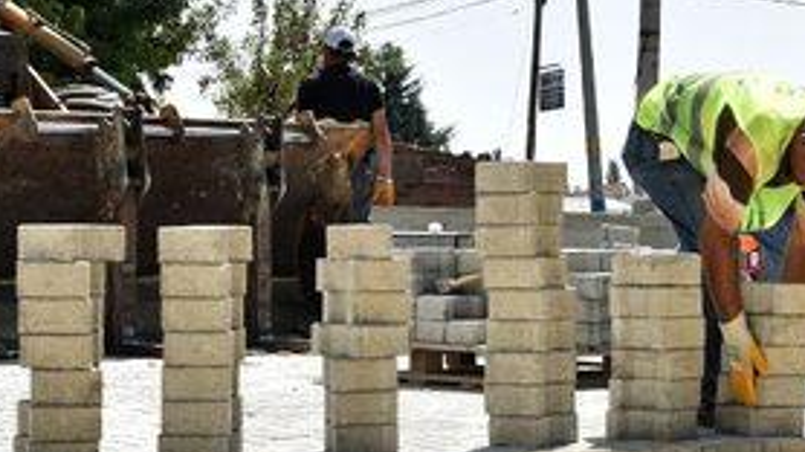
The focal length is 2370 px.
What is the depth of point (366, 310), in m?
8.164
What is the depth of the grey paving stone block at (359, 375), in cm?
807.0
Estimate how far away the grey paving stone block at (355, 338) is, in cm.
808.6
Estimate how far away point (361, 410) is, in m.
8.078
